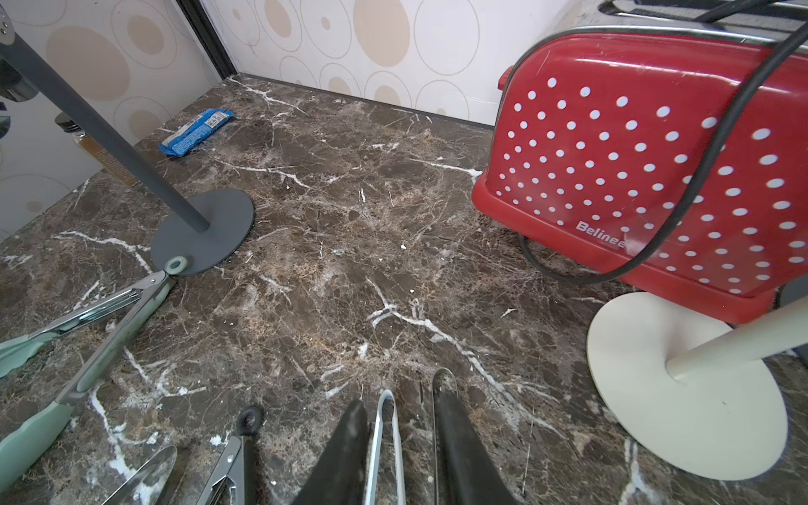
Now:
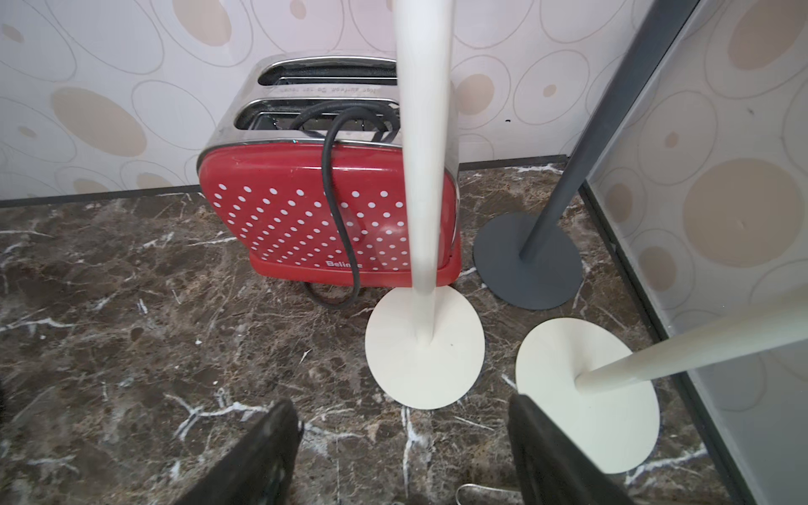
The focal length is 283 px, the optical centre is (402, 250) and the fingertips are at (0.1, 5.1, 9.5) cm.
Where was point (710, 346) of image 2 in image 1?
out of view
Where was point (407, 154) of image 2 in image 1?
out of view
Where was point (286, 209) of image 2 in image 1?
[611, 132]
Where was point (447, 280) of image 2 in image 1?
[732, 316]
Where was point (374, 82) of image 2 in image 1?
out of view
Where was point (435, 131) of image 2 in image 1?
out of view
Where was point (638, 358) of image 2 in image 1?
out of view
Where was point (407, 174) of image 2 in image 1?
out of view
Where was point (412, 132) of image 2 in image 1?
out of view
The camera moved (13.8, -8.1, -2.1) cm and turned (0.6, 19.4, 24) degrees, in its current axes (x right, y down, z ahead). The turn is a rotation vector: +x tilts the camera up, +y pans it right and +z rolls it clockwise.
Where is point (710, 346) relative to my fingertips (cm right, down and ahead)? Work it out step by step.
In image 1: out of view, so can't triangulate
Estimated depth ≈ 16.2 cm
Right of the camera ≈ 17.8 cm
Down from the camera ≈ 5.1 cm
Offset = (right, down, depth) - fingertips = (17.8, 5.1, 16.2) - (0.1, 5.1, 9.5) = (17.7, 0.0, 6.7) cm
Between the fingers? no
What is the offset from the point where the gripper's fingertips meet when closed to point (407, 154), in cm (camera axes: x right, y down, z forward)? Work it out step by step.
In image 1: out of view, so can't triangulate
Estimated depth ≈ 12.0 cm
Right of the camera ≈ 0.2 cm
Down from the camera ≈ -3.8 cm
Offset = (right, down, depth) - fingertips = (0.2, -3.8, 12.0) - (0.1, 5.1, 9.5) = (0.1, -8.9, 2.5) cm
Between the fingers? no
